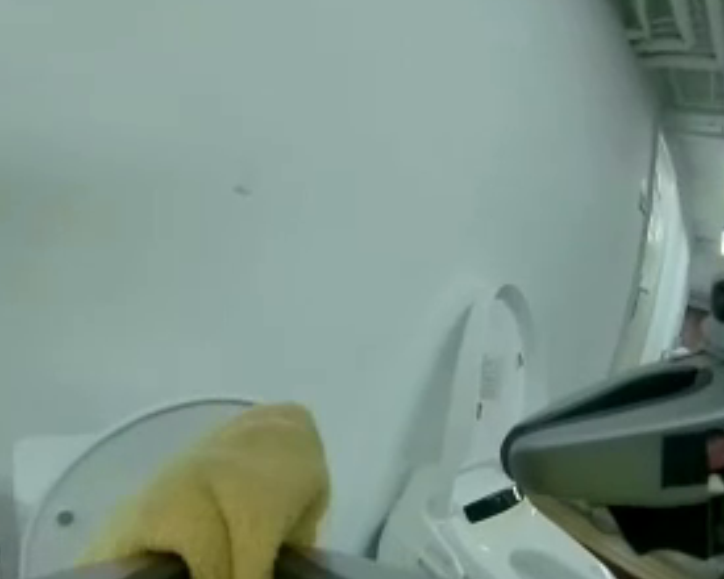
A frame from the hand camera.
- What depth would a depth sensor at the camera report for point <135, 280>? Answer in a sentence.
- Point <135, 280> sits about 45.4 centimeters away.
- I'd like the distance from the camera to point <496, 203>. Answer in a sentence.
- It's about 101.8 centimeters away.
- How far would I have to move to get from point <225, 277> to point <562, 167> in a straight line? Tell me briefly.
- About 118.0 centimeters apart.
- From point <109, 125>, how far is point <130, 369>? Answer in a sentence.
- They're about 32.5 centimeters apart.
- Let me know the depth of point <109, 125>. Tell me briefly.
- About 40.5 centimeters.
- Please tell me the depth of point <562, 167> as seen from the camera. Answer in a sentence.
- I'd estimate 129.1 centimeters.
